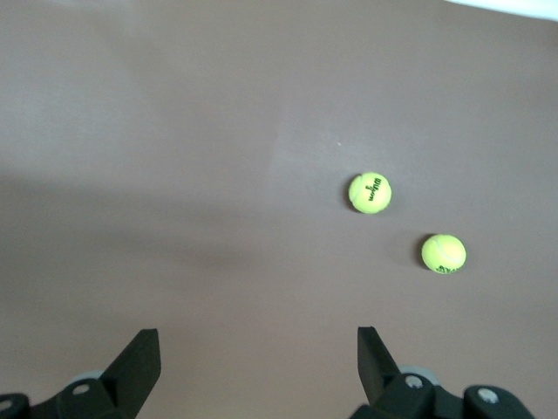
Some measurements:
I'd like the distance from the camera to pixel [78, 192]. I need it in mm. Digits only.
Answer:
606
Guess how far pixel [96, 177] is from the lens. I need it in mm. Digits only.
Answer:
604
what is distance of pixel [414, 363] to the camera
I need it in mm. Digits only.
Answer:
629
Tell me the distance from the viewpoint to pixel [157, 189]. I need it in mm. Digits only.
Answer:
605
